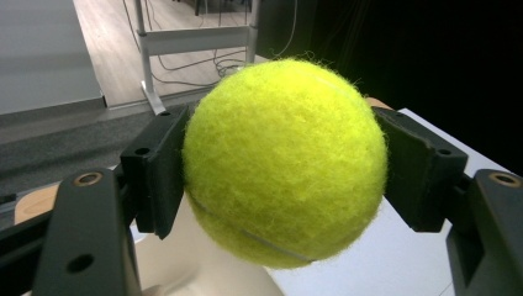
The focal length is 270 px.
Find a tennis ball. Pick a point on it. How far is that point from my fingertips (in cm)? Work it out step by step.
Where the fingertips would meet: at (273, 136), depth ≈ 10.8 cm
Tennis ball: at (284, 153), depth ≈ 7.6 cm
Forward = object depth - fingertip depth = 7.6 - 10.8 = -3.2 cm
Right of the fingertips ≈ 0.2 cm
Down from the fingertips ≈ 0.6 cm
Total distance = sqrt(forward^2 + right^2 + down^2) = sqrt((-3.2)^2 + 0.2^2 + 0.6^2) = 3.3 cm
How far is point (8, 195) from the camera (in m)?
1.082
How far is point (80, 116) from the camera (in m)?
1.537
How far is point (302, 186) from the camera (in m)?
0.076
